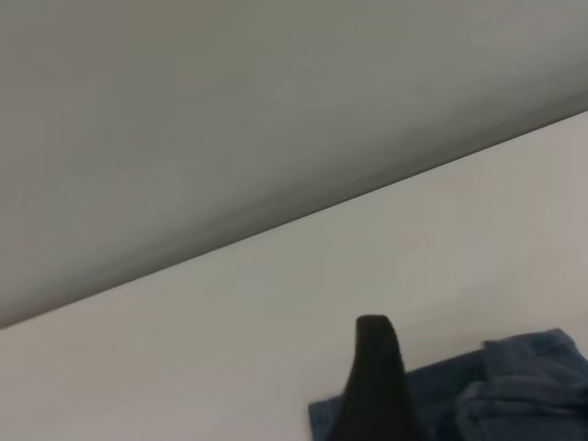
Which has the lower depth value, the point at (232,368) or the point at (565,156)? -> The point at (232,368).
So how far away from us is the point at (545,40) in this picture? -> The camera is 593 millimetres from the point at (545,40).
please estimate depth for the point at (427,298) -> It's roughly 543 millimetres from the lens.
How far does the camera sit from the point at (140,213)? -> Approximately 597 millimetres.
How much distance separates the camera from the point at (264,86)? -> Maybe 508 millimetres.
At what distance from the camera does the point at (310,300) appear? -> About 565 millimetres from the camera.
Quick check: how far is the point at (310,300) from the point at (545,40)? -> That's roughly 365 millimetres.
